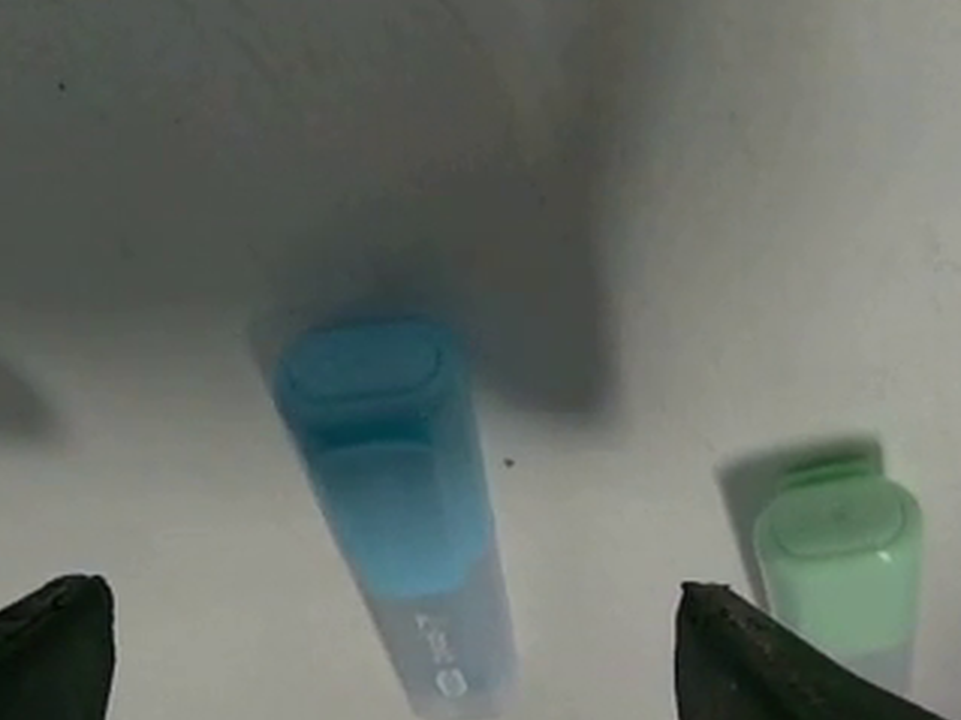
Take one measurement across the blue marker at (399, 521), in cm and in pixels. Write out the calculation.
Physical size ≈ 2.3 cm
Endpoints: (333, 532), (493, 507)
Size in pixels = √((493 - 333)² + (532 - 507)²) = 162 px
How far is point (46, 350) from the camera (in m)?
0.147
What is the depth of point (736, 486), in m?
0.183
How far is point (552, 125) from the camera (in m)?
0.118
